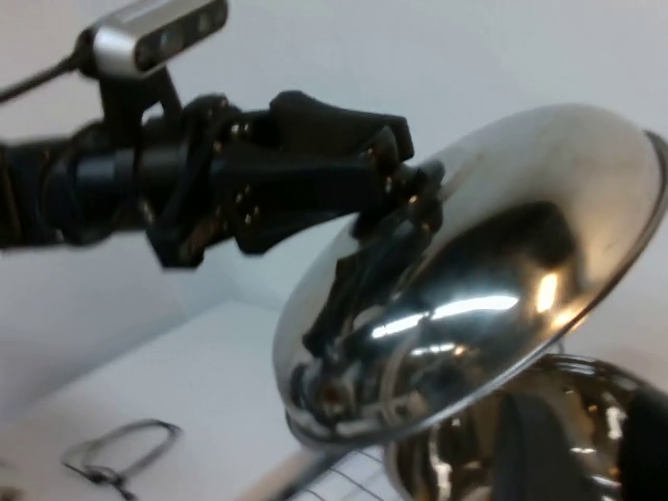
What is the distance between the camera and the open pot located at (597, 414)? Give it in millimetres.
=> 569 mm
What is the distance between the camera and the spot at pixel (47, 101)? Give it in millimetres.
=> 996 mm
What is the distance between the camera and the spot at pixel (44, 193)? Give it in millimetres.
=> 327 mm
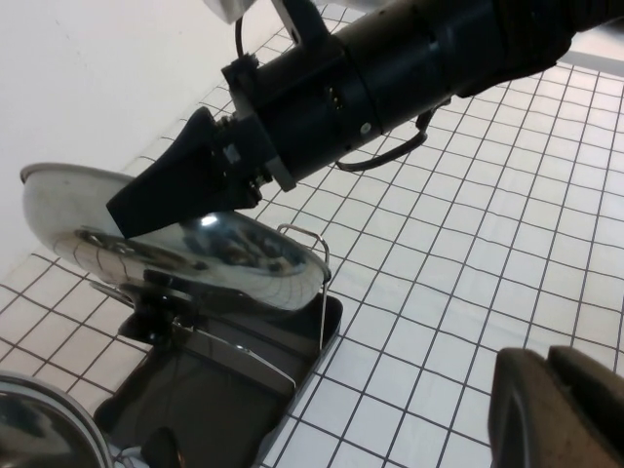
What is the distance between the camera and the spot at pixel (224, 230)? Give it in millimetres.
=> 356 mm
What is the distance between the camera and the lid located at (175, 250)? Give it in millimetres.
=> 357 mm
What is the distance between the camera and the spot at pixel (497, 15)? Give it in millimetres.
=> 295 mm
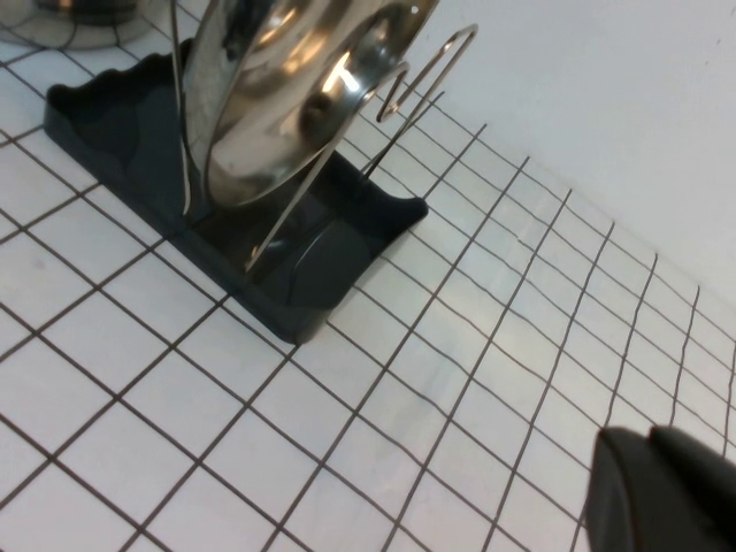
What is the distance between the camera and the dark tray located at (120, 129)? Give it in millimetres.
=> 428 mm
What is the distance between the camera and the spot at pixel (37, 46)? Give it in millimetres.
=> 439 mm
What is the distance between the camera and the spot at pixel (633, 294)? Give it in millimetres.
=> 592 mm
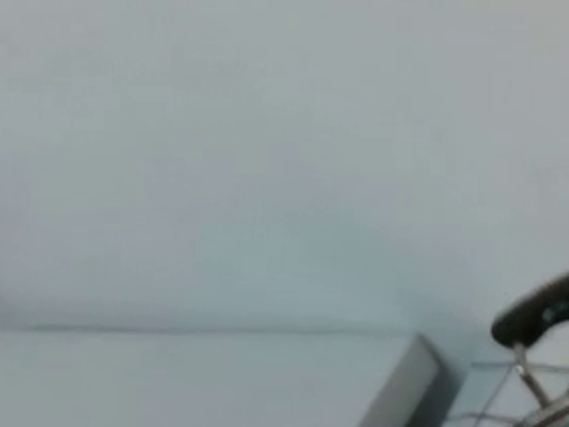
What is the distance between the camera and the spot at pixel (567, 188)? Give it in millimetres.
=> 622 mm
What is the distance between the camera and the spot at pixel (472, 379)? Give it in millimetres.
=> 745 mm
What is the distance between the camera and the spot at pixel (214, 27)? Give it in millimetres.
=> 685 mm
